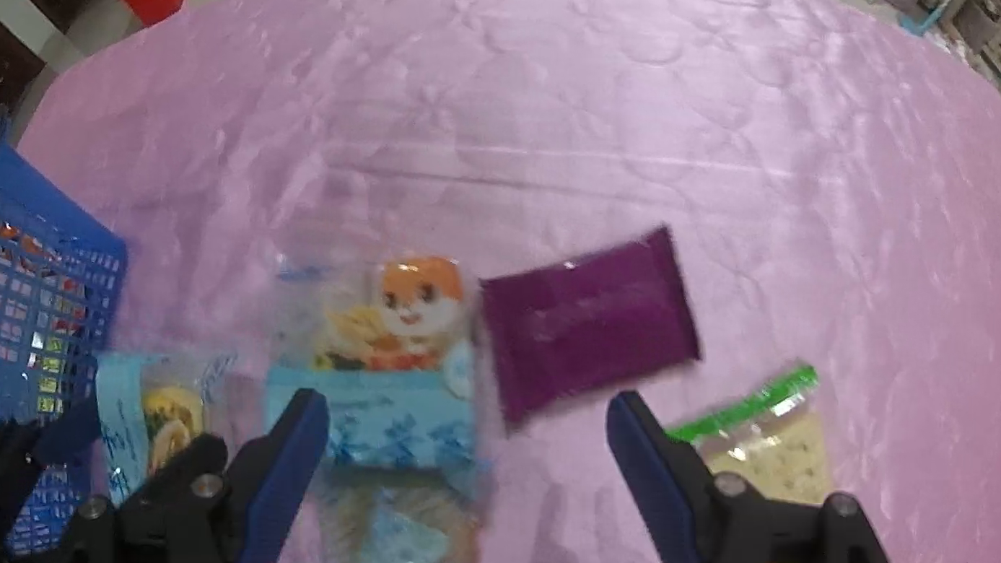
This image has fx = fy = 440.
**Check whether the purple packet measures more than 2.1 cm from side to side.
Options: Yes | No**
Yes

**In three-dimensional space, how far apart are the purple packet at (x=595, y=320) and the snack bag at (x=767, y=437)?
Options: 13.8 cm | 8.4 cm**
8.4 cm

